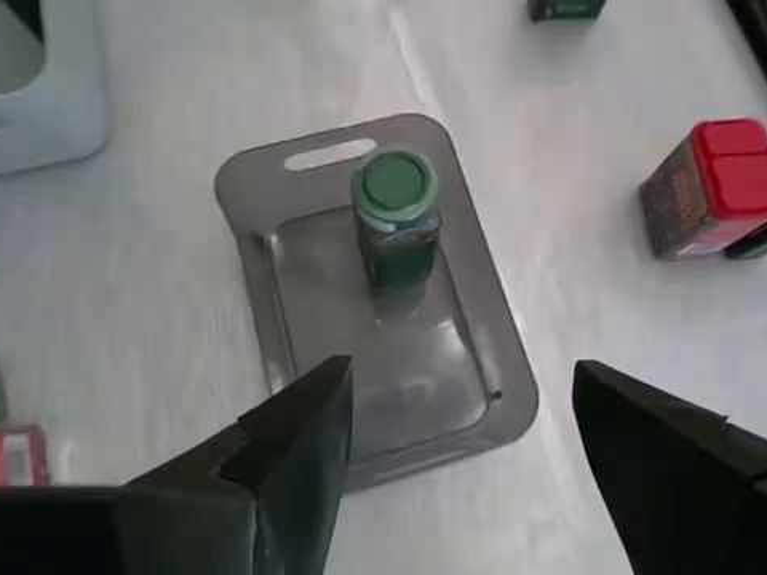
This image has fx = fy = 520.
Which object is closer to the gripper's fingertips, the red-topped paprika tin at (x=711, y=192) or the green-lidded jar at (x=397, y=176)?
The green-lidded jar
If the robot picked up the red-topped paprika tin at (x=711, y=192), which way would it have to carry it in the image to reach the grey tray at (x=441, y=377), down or up?
Down
Is the red-topped paprika tin at (x=711, y=192) positioned on the right or on the left of the grey tray at (x=441, y=377), as seen in the image?
Right
